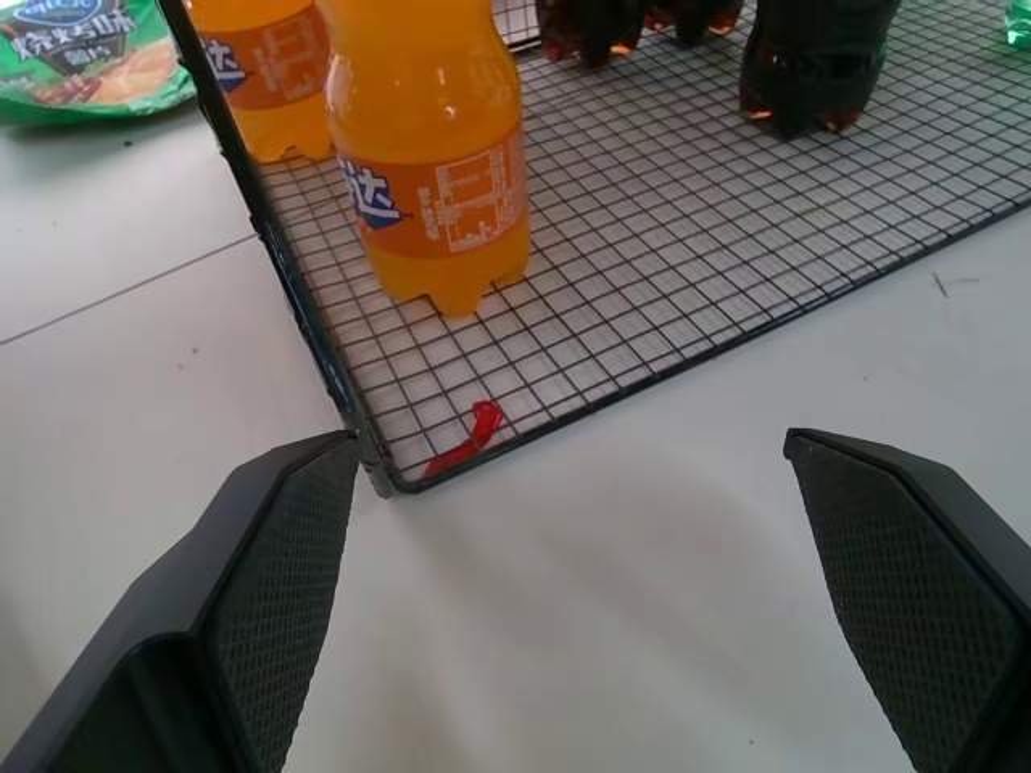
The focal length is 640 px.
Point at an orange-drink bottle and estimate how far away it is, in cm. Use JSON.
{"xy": [427, 145], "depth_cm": 18.9}
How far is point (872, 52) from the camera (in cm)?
26.7
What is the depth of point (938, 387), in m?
0.199
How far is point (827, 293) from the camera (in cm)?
22.9
